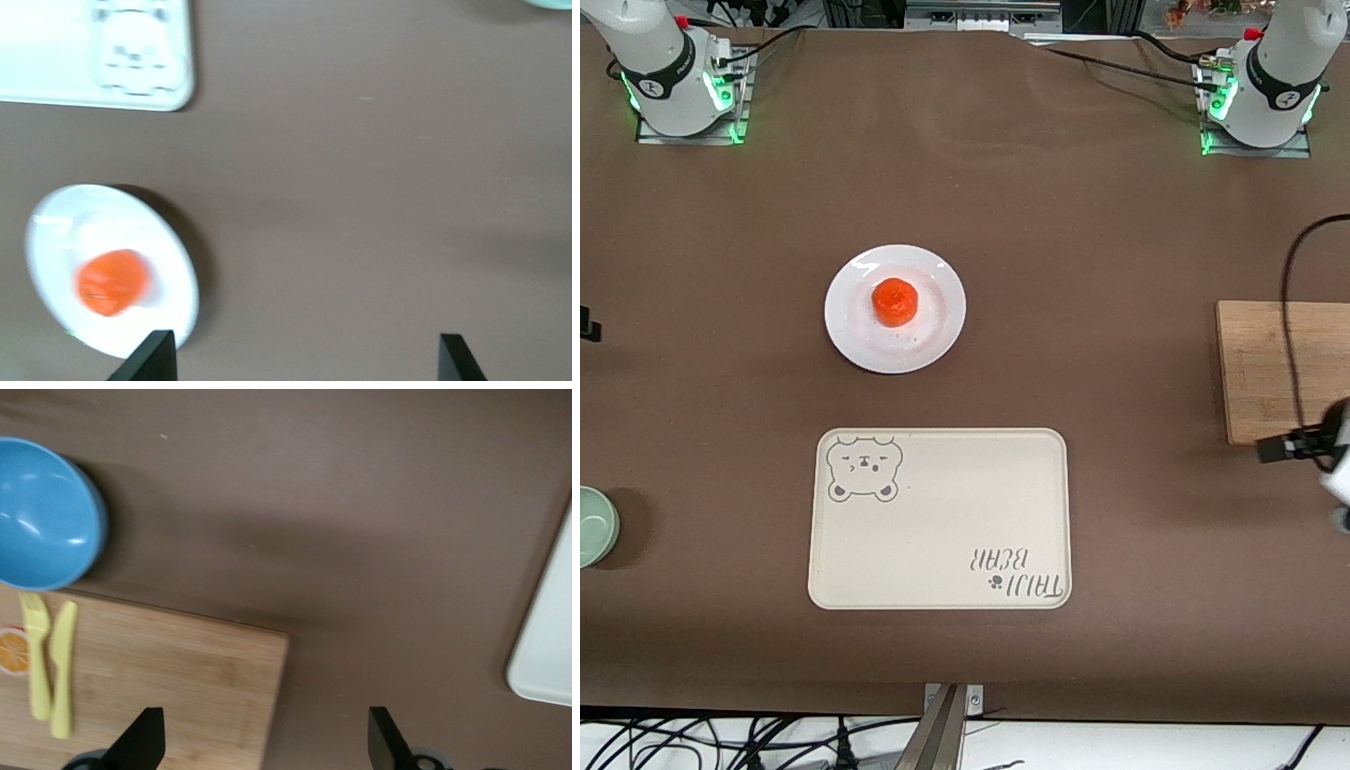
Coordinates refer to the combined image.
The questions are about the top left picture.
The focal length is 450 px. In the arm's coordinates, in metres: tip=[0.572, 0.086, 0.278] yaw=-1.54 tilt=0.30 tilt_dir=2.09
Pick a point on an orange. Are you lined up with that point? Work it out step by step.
Orange: at (113, 281)
Going straight down, the gripper lands at: (404, 170)
Error right in the image ≈ -0.310 m
Error up in the image ≈ -0.129 m
Image right, in the arm's axes = (cos(yaw), sin(yaw)) = (cos(-1.54), sin(-1.54)) = (0.031, -1.000)
Image up, in the arm's axes = (-sin(yaw), cos(yaw)) = (1.000, 0.031)
Move = error right × image right + error up × image up = -0.310 × (0.031, -1.000) + (-0.129) × (1.000, 0.031) = (-0.139, 0.306) m
Goal = tip + move = (0.572, 0.086) + (-0.139, 0.306) = (0.433, 0.392) m
Length of the move = √((-0.139)² + 0.306²) = 0.336 m
Lined up (within 0.02 m)? 0.336 ≥ 0.02, so no
